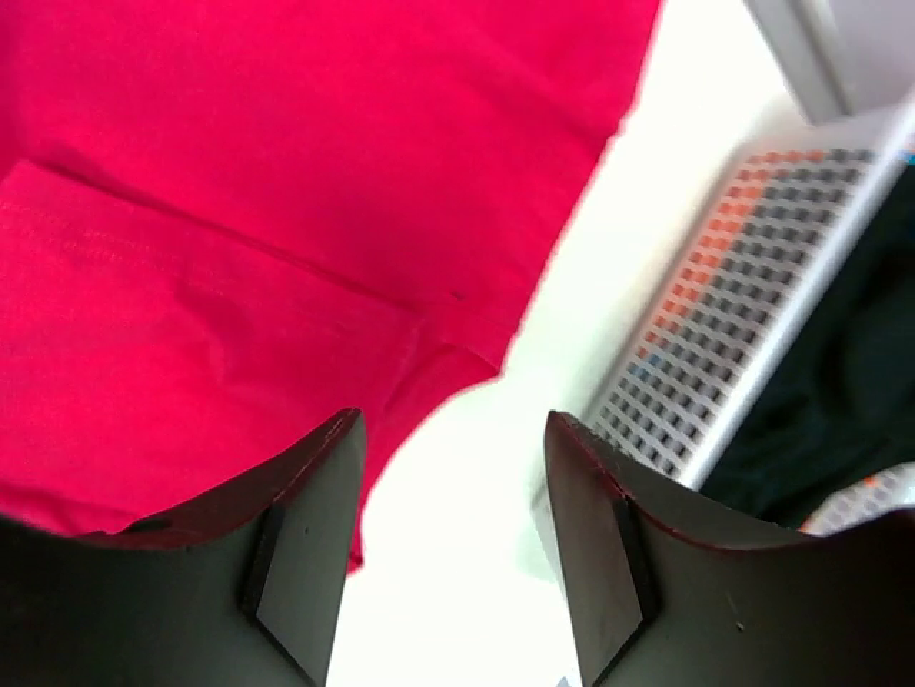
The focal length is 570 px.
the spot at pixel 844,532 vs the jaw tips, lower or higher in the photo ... lower
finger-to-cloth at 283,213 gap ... 13 centimetres
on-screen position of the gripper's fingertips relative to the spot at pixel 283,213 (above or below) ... below
